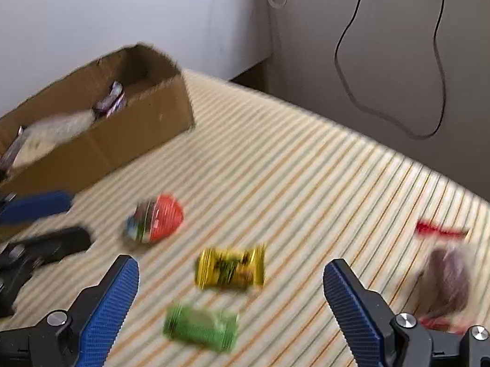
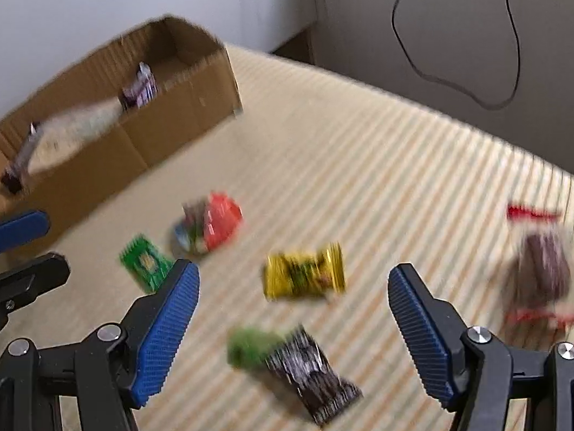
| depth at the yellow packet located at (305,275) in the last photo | 7.2 inches |
